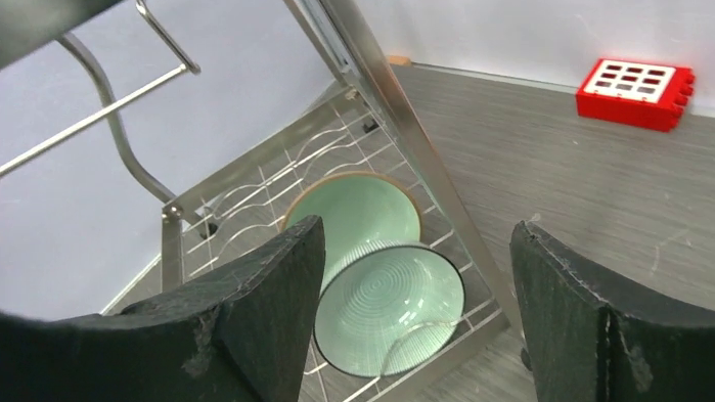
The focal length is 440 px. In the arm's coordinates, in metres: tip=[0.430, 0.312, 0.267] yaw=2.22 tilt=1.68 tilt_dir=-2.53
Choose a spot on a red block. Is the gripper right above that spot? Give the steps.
Red block: at (636, 94)
Spot straight below the gripper: below the picture
Gap right in the picture: about 0.161 m
Gap up in the picture: about 0.281 m
Picture right, in the arm's axes = (cos(yaw), sin(yaw)) = (cos(2.22), sin(2.22)) = (-0.605, 0.797)
Picture up, in the arm's axes = (-sin(yaw), cos(yaw)) = (-0.797, -0.605)
Move = gap right * picture right + gap up * picture up = 0.161 * (-0.605, 0.797) + 0.281 * (-0.797, -0.605) = (-0.321, -0.042) m
Goal = tip + move = (0.430, 0.312) + (-0.321, -0.042) = (0.109, 0.270) m
Length of the move = sqrt((-0.321)^2 + (-0.042)^2) = 0.324 m
Lined up (within 0.02 m)? 0.324 >= 0.02, so no
